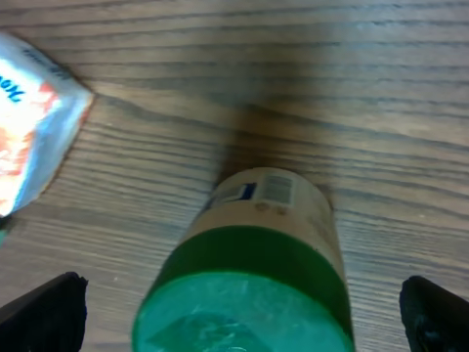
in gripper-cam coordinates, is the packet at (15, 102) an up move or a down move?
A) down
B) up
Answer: B)
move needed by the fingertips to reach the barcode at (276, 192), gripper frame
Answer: right: 10 mm, then up: 11 mm, then forward: 42 mm
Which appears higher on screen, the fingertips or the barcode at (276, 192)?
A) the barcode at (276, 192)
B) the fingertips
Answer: A)
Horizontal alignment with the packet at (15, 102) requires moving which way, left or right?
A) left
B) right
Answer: A)
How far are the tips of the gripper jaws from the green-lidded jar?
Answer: 16 mm
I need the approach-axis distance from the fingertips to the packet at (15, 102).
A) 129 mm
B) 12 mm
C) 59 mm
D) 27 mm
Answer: C)
